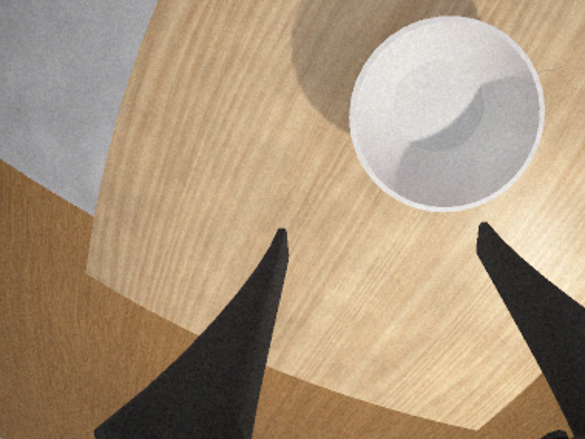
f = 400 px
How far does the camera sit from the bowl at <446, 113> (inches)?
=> Somewhere near 8.5 inches.
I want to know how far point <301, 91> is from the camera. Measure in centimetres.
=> It's 22.9 centimetres away.
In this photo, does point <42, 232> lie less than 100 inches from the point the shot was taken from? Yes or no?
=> Yes
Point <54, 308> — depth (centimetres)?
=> It's about 177.6 centimetres away.
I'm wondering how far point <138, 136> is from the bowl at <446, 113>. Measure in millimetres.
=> Just about 202 millimetres.
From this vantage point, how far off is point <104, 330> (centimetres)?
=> Looks like 176.2 centimetres.
